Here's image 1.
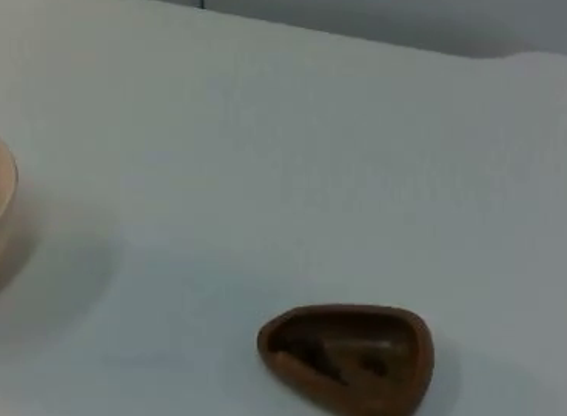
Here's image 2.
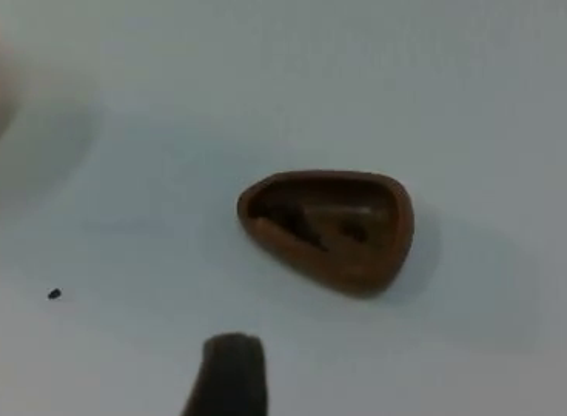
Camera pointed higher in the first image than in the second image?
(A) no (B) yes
B
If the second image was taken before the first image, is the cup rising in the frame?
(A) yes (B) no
B
